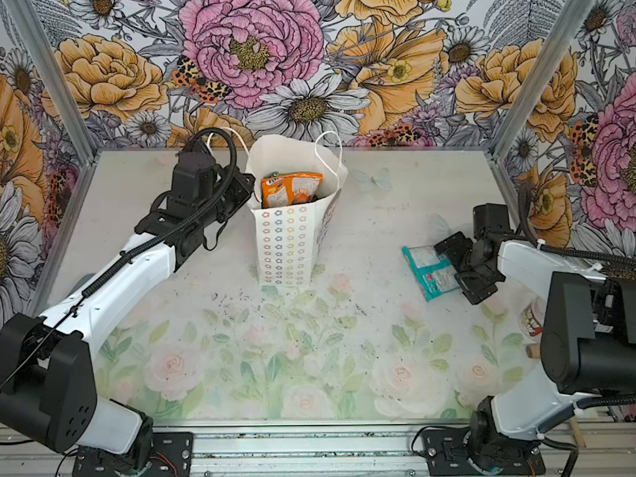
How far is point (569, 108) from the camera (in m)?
0.987
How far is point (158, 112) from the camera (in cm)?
117.7
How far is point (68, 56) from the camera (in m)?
1.045
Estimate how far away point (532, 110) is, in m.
1.130
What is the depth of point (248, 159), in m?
0.849
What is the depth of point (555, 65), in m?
1.029
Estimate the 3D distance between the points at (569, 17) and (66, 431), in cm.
118.0
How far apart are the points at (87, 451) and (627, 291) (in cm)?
85.1
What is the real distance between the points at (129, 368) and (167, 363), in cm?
7.3
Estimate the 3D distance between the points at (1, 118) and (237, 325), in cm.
65.2
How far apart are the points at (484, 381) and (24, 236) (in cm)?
102.2
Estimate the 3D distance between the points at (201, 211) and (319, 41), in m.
0.603
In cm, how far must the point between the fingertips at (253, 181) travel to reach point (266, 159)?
11.5
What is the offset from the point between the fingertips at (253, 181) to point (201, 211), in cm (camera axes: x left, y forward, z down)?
5.9, -24.2, 4.7
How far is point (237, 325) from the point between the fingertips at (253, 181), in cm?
31.4
